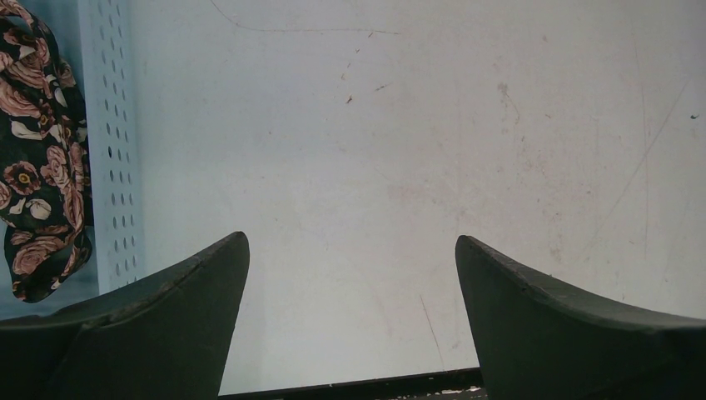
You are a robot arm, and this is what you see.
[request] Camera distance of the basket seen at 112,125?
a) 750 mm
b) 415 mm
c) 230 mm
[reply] c
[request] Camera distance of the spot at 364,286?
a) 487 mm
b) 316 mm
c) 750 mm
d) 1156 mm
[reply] b
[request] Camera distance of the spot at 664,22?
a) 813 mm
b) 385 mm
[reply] b
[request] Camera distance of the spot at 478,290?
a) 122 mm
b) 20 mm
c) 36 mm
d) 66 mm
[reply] a
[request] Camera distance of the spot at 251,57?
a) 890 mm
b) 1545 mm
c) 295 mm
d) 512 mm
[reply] c
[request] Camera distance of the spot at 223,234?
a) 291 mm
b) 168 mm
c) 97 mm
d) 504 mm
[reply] a
